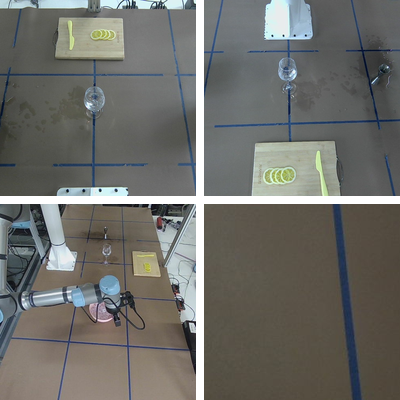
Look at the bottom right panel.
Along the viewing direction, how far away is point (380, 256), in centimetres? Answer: 42.7 centimetres
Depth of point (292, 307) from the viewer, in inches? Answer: 17.3 inches
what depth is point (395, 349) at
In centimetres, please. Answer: 38.0 centimetres
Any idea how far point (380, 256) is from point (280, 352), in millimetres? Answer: 161 millimetres
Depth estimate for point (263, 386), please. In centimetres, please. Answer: 41.5 centimetres
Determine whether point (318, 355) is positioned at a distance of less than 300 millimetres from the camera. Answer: nope
